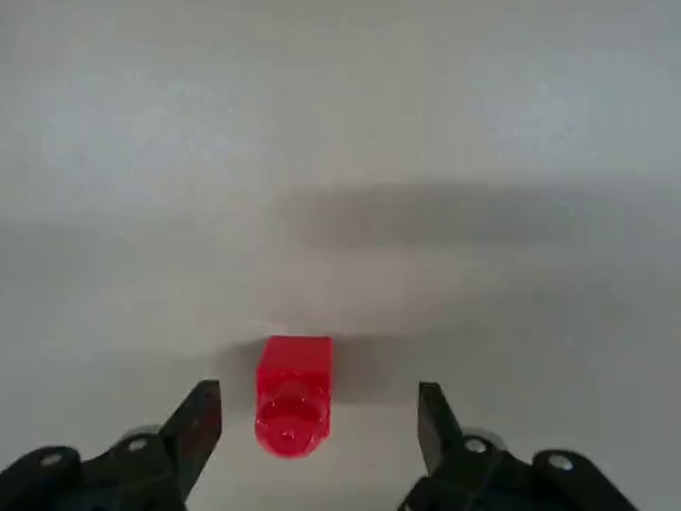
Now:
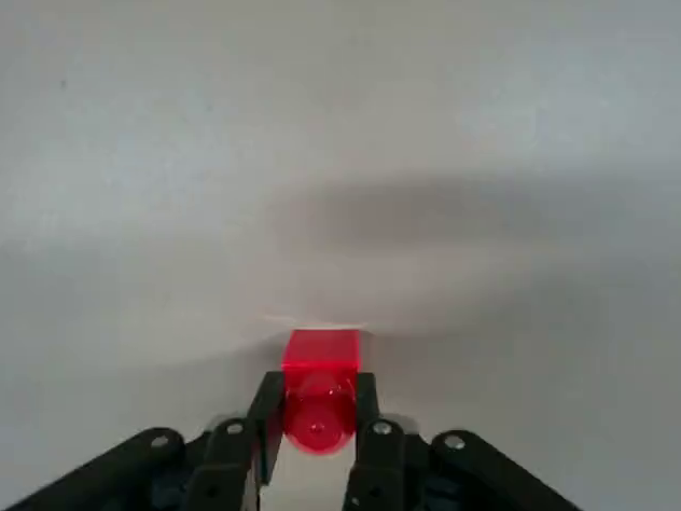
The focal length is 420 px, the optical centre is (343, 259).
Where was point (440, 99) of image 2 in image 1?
[483, 17]
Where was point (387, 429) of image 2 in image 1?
on the gripper
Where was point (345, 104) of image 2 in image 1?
[388, 13]
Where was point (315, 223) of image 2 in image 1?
[348, 135]
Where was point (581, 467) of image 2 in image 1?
[586, 402]
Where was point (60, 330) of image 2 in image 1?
[80, 228]
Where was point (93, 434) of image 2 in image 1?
[106, 339]
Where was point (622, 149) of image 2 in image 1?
[658, 83]
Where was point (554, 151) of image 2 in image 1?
[590, 80]
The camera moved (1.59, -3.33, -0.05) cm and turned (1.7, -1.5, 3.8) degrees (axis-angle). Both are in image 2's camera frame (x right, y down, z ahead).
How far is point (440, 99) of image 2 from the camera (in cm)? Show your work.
Match in image 1: (483, 17)
Lens distortion: small
With the camera's turn undone = (483, 17) rotated by (-1.7, 1.5, -3.8) degrees = (477, 22)
Disparity in y = 22 - 99 = -77 px
Pixels from centre = 22 - 259 = -237 px
Depth = (focal length * move down - pixels from centre * move ahead) / disparity = (420 * (-3.33) - (-237) * (-0.05)) / (-77) = (-1398.6 - 11.85) / (-77) = -1410.45 / (-77) = 18.3 cm
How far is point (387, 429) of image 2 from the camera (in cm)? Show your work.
Match in image 1: it moves with the camera, so can't triangulate
Depth by eye ≈ 10.6 cm
